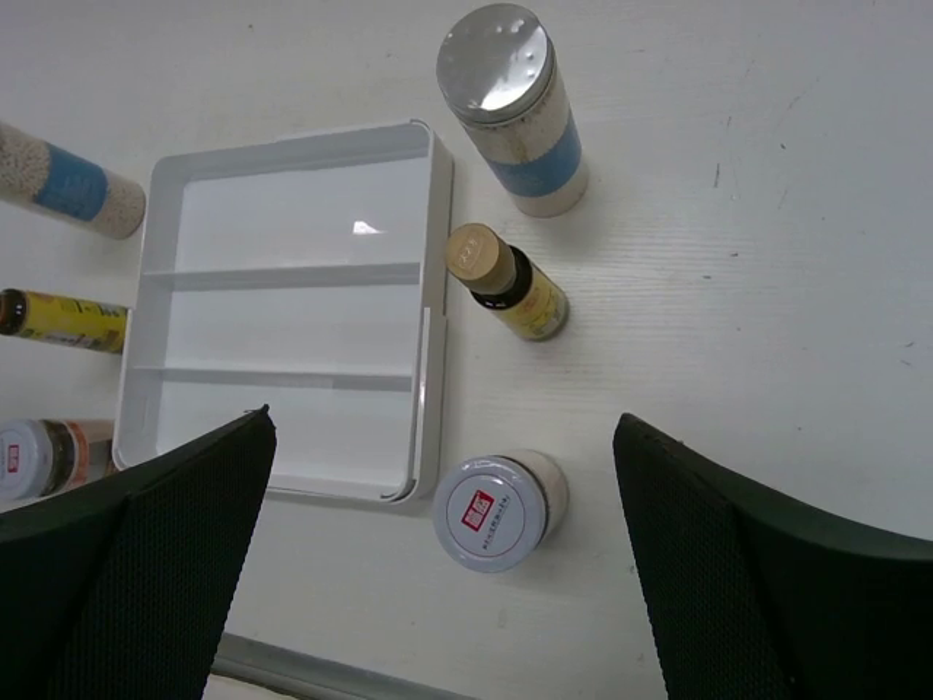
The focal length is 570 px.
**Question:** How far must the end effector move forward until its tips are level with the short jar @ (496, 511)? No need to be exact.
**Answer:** 5 centimetres.

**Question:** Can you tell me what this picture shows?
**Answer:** A dark two-fingered gripper is above a white surface with an empty divided white tray and several bottles and jars, some standing to its right and others lying to its left.

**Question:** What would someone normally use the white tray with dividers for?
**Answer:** It is normally used to hold small items and keep them sorted into separate sections.

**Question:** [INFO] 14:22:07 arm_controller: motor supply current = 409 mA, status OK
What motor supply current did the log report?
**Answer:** The log reported a motor supply current of 409 mA.

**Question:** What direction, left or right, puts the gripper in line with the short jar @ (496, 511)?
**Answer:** Right.

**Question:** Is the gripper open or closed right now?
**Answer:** It is open.

